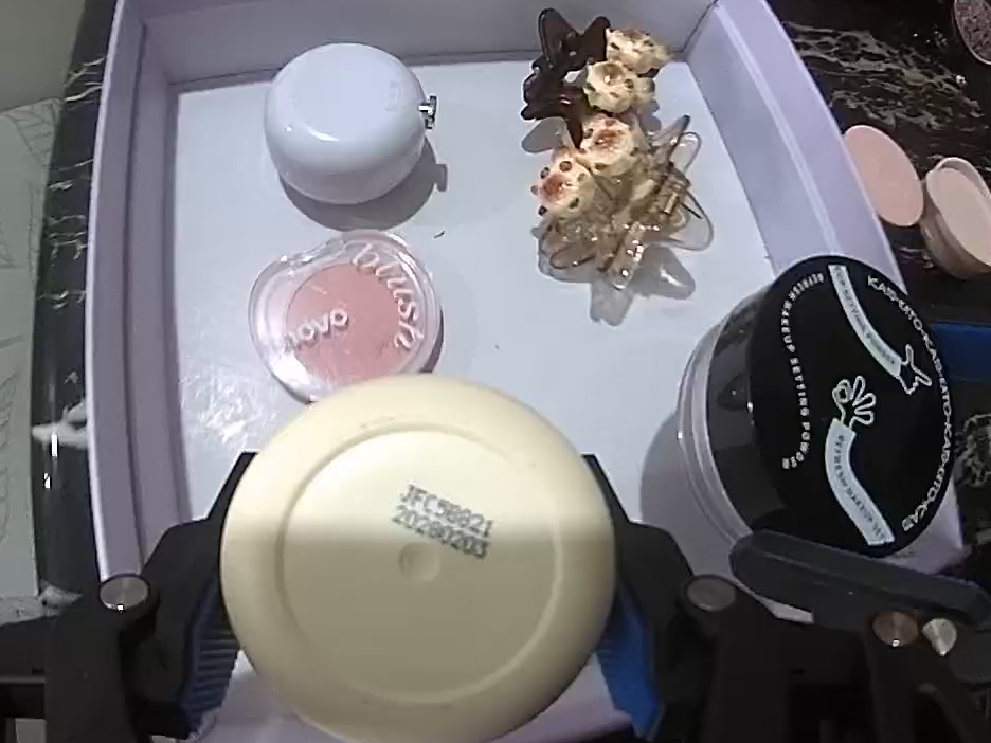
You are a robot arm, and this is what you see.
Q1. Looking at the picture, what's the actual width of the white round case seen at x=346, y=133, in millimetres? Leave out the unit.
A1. 48

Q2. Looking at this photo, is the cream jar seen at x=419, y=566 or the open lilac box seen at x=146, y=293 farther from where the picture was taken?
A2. open lilac box

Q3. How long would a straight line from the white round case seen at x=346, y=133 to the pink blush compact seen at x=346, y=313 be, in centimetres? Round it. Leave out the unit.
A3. 5

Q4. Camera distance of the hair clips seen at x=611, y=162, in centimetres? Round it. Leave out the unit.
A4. 18

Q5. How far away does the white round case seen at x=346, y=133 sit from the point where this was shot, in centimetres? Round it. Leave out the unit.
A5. 18

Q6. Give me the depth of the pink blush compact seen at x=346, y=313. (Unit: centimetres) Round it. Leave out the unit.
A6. 19

